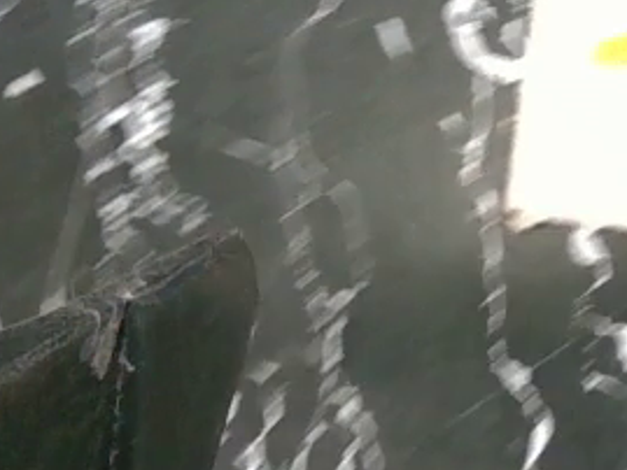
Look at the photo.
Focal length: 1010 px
The point at 423,301: more than 50 cm from the lens or not? Answer yes or no. -> no
Looking at this photo, what's the depth of the point at 478,12? Answer in a sentence. -> The point at 478,12 sits 26.0 cm from the camera.
what is distance of the point at 78,345 to the camera
Answer in a sentence. -> Along the camera's viewing axis, the point at 78,345 is 11.0 cm out.
